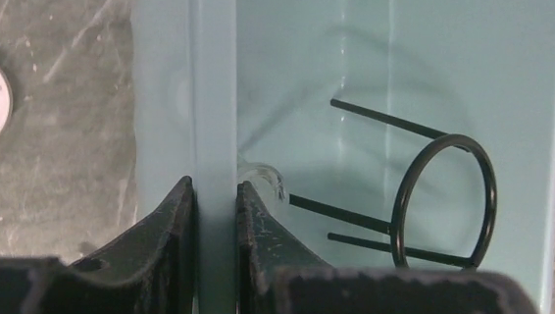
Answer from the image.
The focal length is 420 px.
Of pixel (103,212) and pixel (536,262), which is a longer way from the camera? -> pixel (103,212)
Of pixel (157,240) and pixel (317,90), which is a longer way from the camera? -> pixel (317,90)
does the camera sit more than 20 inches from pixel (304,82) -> nope
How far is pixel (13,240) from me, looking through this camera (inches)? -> approximately 10.8 inches
